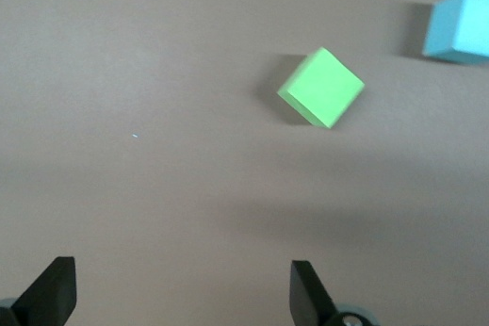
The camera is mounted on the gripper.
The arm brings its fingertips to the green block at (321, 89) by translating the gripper 13.1 cm right, 9.7 cm up and 22.8 cm forward.
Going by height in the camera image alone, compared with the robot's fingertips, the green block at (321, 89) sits higher.
